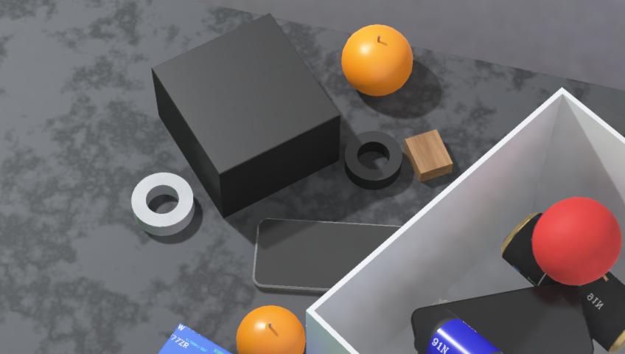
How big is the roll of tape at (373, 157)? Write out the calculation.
Physical size ~ 5.9 cm
Endpoints: (373, 131), (373, 189)
Apparent size = 189 - 131 = 58 px
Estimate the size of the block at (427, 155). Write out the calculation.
Physical size ~ 4.5 cm
Endpoints: (419, 135), (437, 176)
Apparent size = sqrt((437 - 419)**2 + (176 - 135)**2) = 45 px
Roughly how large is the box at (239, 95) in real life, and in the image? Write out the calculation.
Physical size ~ 15.9 cm
Endpoints: (211, 39), (285, 187)
Apparent size = sqrt((285 - 211)**2 + (187 - 39)**2) = 165 px
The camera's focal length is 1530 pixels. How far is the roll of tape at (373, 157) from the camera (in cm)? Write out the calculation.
Distance from the camera = focal length * physical size / apparent size = 1530 * 5.9 / 58 = 155.6 cm
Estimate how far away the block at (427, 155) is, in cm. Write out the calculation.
Distance from the camera = focal length * physical size / apparent size = 1530 * 4.5 / 45 = 153.0 cm
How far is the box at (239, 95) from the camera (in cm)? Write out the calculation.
Distance from the camera = focal length * physical size / apparent size = 1530 * 15.9 / 165 = 147.4 cm
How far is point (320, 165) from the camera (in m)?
1.50
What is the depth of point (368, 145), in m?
1.51
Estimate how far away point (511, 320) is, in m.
1.29
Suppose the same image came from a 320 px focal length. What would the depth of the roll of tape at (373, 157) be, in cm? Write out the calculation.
Distance from the camera = focal length * physical size / apparent size = 320 * 5.9 / 58 = 32.6 cm
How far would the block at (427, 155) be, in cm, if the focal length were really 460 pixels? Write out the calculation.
Distance from the camera = focal length * physical size / apparent size = 460 * 4.5 / 45 = 46.0 cm
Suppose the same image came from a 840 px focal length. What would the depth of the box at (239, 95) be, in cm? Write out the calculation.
Distance from the camera = focal length * physical size / apparent size = 840 * 15.9 / 165 = 80.9 cm
